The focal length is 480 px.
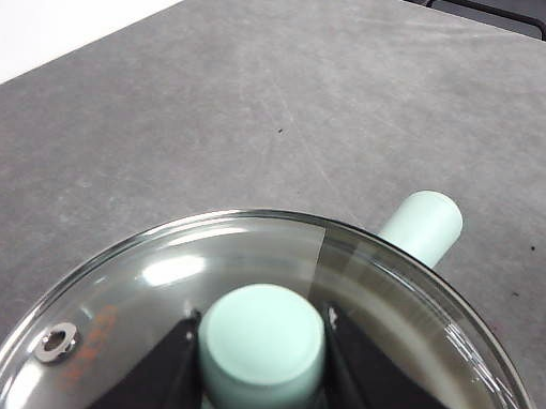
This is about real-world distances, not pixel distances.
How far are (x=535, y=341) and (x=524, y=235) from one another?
9.6 centimetres

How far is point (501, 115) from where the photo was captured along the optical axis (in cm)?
50.7

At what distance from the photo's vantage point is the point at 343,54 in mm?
586

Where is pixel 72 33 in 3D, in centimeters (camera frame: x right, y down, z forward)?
(-23.4, -19.9, 56.6)

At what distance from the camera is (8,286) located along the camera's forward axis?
33.7 cm

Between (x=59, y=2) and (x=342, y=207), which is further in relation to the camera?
(x=59, y=2)

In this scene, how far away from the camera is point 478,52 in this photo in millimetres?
596

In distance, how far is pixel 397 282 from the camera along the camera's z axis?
16.3cm

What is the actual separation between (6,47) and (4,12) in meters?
0.036

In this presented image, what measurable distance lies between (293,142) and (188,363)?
1.230ft

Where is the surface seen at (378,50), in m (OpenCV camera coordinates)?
(0.128, -0.186, 0.595)

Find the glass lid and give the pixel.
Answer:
(126,313)

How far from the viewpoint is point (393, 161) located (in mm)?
451

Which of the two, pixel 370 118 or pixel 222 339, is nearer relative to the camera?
pixel 222 339

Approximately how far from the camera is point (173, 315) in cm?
16.1

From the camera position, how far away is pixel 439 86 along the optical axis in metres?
0.542

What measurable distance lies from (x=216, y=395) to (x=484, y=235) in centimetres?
33.8

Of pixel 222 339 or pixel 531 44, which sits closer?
pixel 222 339
